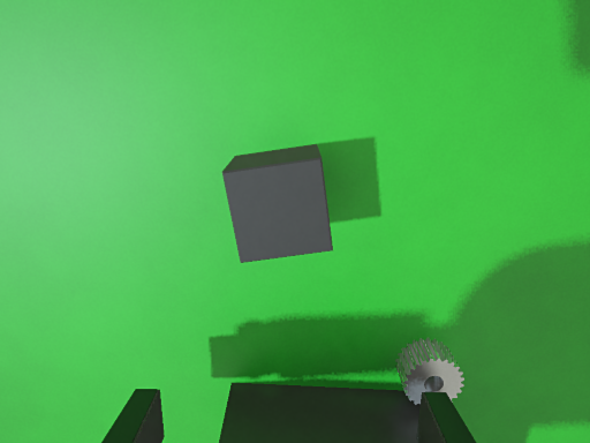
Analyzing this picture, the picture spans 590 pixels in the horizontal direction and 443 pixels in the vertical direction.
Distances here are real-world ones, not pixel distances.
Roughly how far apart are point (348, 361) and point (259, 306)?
0.042m

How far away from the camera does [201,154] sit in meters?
0.137

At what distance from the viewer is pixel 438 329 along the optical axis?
0.518ft

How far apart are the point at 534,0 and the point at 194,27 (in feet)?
0.331

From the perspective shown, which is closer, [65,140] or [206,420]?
[65,140]

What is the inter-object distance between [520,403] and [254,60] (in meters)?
0.166

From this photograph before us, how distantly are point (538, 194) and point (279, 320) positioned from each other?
10.1 centimetres

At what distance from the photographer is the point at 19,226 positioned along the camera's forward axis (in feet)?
0.475

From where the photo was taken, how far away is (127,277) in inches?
5.94

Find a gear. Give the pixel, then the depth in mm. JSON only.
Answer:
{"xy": [425, 365], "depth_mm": 148}

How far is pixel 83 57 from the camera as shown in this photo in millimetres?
128

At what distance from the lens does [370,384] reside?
0.166 m

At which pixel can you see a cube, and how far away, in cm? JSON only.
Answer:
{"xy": [278, 203], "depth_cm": 11.4}

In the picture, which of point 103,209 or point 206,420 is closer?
point 103,209

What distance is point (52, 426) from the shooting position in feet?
0.565

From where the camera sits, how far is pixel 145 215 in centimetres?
14.4

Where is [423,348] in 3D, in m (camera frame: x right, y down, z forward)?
(0.047, 0.047, 0.154)

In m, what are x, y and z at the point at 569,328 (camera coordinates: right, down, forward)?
(0.104, 0.040, 0.158)
